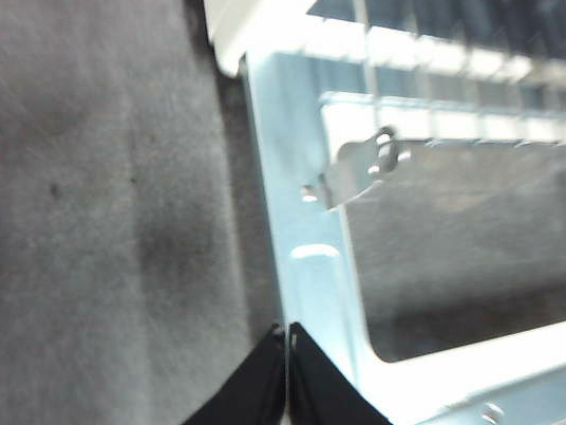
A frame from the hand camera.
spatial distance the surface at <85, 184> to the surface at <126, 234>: 2.4 centimeters
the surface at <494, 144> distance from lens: 29.5 centimeters
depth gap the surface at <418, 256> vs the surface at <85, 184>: 6.3 centimeters
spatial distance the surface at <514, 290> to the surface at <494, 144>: 8.9 centimeters
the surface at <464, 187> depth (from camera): 27.3 centimeters
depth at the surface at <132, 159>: 19.3 centimeters
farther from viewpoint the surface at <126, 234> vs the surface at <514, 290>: The surface at <514, 290>
